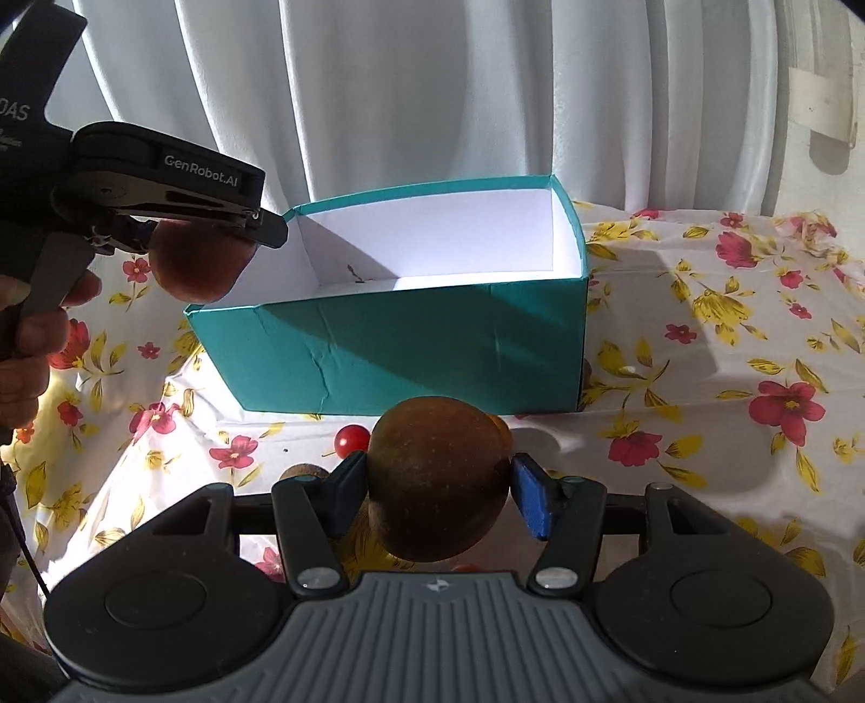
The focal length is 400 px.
The brown fruit at (437, 457) width?
44 mm
checking depth order, the teal box or the brown fruit at (437, 457) nearer the camera?
the brown fruit
